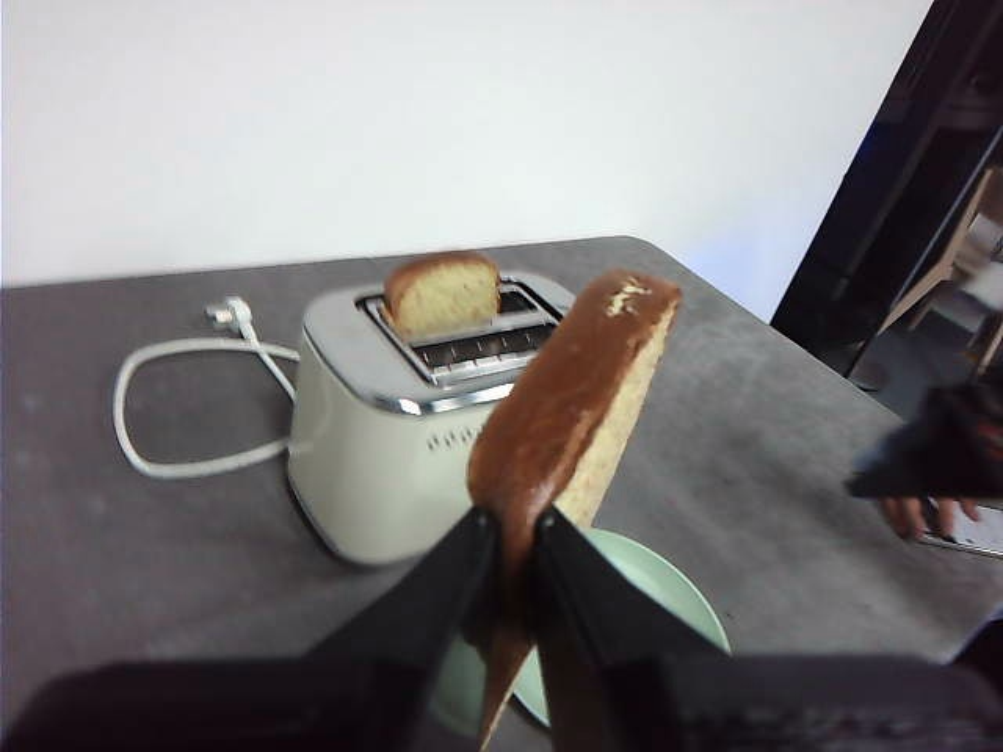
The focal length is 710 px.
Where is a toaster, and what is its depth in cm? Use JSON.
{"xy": [392, 411], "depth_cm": 45.6}
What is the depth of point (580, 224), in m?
1.22
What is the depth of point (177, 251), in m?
0.83
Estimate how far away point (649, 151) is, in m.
1.20
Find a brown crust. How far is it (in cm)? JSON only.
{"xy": [401, 278], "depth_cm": 52.3}
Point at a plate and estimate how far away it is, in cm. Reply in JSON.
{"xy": [649, 572], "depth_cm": 61.2}
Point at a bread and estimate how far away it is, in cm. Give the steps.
Location: (441, 293)
Opposite edges: (435, 254), (449, 331)
Size in pixels = sqrt((449 - 435)^2 + (331 - 254)^2) = 78 px
Actual size ≈ 6.0 cm
Distance from the camera = focal length * actual size / size in pixels = 710 * 6.0 / 78 = 54.6 cm
